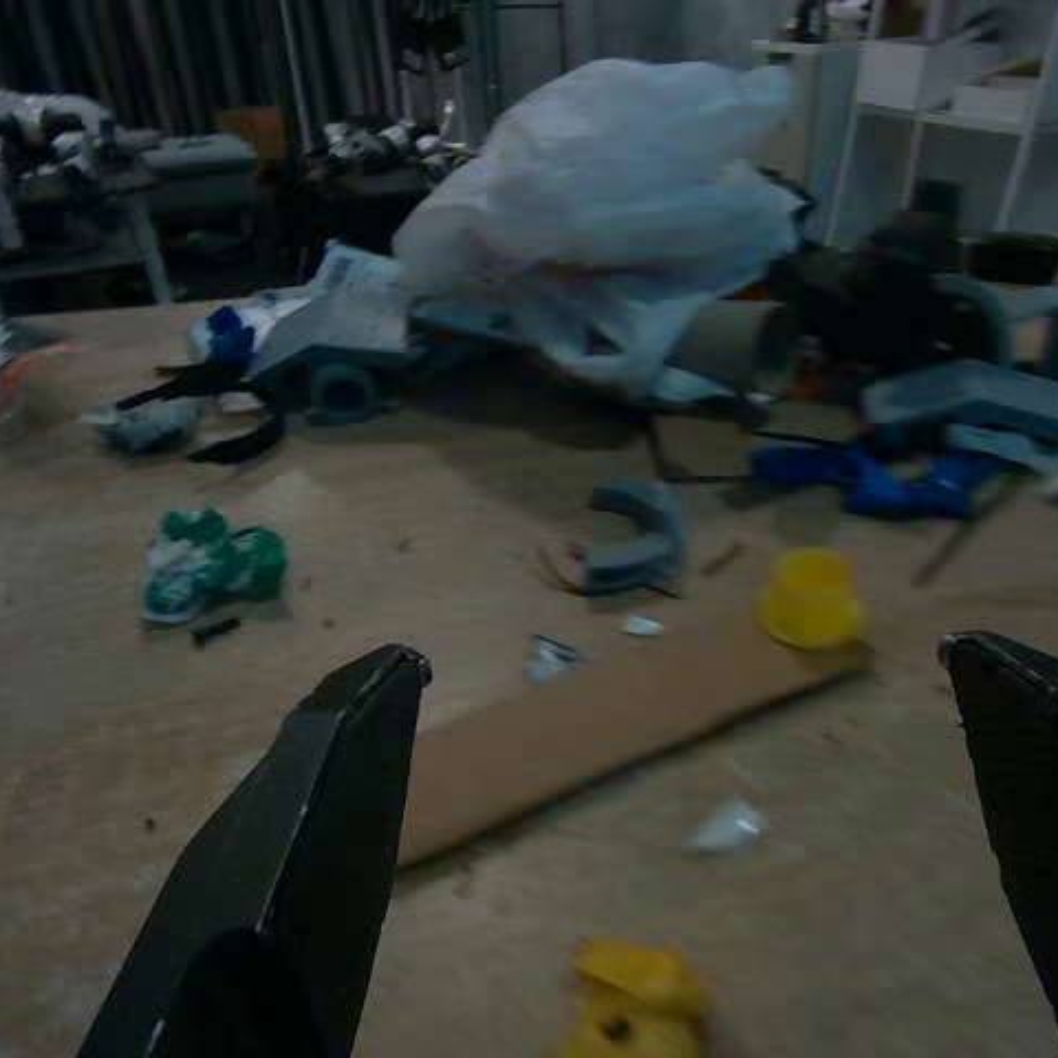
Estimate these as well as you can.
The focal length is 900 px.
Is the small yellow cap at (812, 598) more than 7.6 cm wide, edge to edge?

No.

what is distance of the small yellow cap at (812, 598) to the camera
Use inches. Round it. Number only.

11

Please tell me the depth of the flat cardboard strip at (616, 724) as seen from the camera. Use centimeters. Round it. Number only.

24

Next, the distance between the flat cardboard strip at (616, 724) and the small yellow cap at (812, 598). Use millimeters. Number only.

80

